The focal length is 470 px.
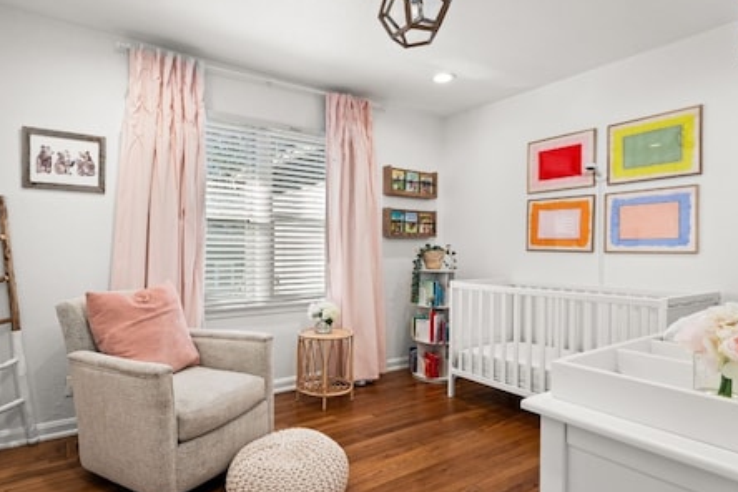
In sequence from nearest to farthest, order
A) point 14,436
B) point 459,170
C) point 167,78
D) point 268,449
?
point 268,449, point 14,436, point 167,78, point 459,170

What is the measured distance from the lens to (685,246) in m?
3.02

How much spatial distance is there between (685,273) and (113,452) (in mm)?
3289

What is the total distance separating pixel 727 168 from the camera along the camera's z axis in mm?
2877

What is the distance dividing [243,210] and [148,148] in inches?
30.6

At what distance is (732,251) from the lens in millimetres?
2846

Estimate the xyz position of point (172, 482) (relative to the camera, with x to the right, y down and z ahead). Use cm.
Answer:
(-79, 94, 180)

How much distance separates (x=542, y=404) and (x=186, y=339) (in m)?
1.95

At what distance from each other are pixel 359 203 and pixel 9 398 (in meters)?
2.61

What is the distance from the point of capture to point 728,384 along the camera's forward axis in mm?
935

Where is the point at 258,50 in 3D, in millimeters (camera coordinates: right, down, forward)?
(-718, -1249, 2974)

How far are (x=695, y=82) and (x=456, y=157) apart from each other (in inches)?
72.6

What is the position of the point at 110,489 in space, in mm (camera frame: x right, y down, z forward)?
(-1160, 1090, 1998)

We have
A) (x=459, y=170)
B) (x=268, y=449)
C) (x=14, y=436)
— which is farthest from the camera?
(x=459, y=170)

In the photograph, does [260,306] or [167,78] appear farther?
[260,306]

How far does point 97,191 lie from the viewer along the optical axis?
265 cm

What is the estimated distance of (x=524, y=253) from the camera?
3858 millimetres

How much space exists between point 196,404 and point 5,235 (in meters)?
1.42

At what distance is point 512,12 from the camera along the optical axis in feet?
8.58

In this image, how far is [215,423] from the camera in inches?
77.0

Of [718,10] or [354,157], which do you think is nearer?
[718,10]

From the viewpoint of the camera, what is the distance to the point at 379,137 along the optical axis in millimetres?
4056

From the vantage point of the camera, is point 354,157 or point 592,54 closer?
point 592,54
